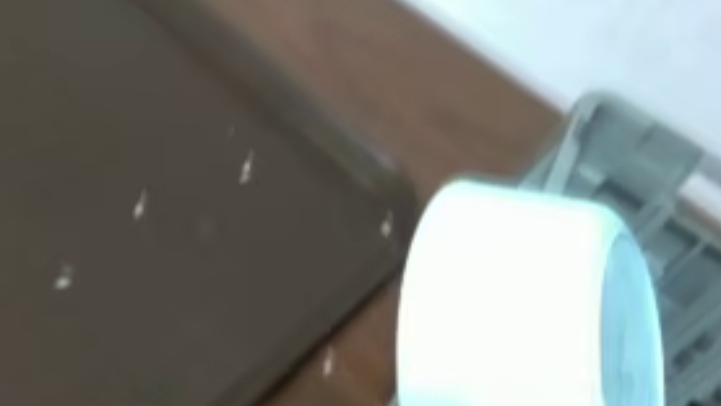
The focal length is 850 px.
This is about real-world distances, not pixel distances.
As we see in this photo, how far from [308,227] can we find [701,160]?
0.209 metres

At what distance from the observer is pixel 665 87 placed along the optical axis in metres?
0.607

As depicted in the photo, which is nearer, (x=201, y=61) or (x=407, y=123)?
(x=201, y=61)

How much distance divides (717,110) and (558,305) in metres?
0.416

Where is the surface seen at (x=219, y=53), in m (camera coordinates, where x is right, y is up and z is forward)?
(-0.087, 0.092, 0.512)

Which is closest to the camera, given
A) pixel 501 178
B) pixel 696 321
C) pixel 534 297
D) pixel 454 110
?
pixel 534 297

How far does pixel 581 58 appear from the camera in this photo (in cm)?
62.3

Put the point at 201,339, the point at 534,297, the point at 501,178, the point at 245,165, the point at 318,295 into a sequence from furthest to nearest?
the point at 501,178
the point at 245,165
the point at 318,295
the point at 201,339
the point at 534,297

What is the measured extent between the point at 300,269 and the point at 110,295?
100 mm

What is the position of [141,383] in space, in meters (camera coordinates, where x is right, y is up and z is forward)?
(-0.090, -0.074, 0.339)

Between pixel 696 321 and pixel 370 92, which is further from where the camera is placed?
pixel 370 92

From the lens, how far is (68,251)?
1.198 feet

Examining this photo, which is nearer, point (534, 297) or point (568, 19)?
point (534, 297)

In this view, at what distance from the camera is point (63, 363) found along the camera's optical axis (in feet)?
1.079

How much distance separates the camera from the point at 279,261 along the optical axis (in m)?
0.420

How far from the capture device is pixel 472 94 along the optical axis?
609mm

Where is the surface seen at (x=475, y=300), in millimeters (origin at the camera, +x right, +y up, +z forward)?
(30, -26, 238)

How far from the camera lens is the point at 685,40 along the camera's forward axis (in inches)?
23.14

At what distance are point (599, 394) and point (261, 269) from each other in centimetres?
21.1

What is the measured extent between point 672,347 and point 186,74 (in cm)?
30.9

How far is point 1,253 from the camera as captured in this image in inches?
13.71

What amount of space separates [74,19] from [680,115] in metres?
0.410

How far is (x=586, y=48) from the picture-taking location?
0.617 meters
